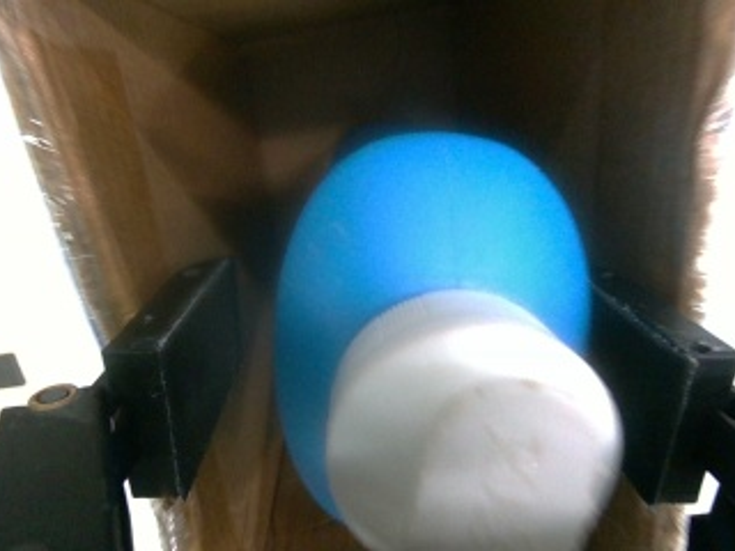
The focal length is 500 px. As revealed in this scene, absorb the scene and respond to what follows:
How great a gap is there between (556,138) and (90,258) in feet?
0.343

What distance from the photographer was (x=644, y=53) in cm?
8.6

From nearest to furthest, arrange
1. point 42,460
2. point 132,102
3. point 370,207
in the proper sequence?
point 42,460
point 370,207
point 132,102

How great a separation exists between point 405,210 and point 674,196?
46 millimetres

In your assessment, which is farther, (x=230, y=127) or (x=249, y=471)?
(x=230, y=127)

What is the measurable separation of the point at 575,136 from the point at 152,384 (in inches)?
3.91

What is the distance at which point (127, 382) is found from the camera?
0.213ft

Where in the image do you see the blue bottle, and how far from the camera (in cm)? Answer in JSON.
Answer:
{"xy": [432, 334], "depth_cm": 5.6}

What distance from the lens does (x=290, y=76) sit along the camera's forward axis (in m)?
0.217

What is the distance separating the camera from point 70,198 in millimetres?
74

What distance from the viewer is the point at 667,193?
85mm

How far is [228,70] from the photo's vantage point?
0.183 metres

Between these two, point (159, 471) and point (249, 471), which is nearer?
point (159, 471)

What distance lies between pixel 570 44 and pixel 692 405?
0.081m

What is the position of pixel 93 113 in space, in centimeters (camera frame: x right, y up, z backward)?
(-4.6, 2.7, -8.0)

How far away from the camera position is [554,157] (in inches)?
4.85

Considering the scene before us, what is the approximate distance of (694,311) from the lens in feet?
0.241

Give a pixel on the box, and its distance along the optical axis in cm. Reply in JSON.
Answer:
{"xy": [143, 173], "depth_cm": 9.7}

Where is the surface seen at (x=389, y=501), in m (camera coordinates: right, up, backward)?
(0.002, -0.024, -0.053)
